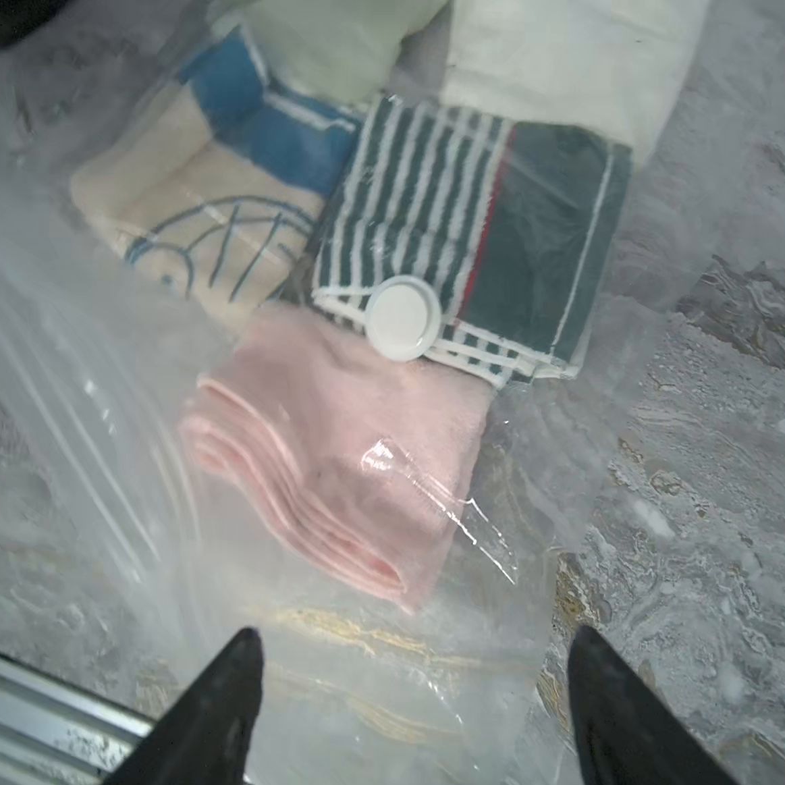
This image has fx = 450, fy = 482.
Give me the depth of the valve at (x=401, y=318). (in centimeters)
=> ~33.0 centimeters.
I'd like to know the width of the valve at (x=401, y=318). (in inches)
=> ~2.2 inches.
